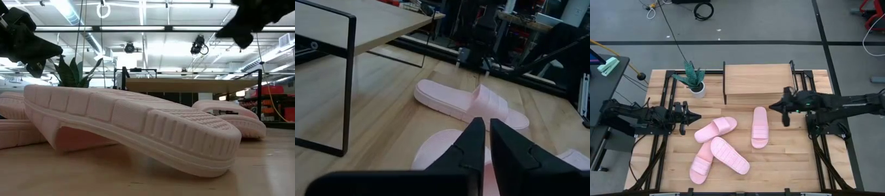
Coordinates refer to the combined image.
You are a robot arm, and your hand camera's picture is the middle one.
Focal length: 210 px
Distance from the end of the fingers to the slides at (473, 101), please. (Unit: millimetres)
321 mm from the fingertips.
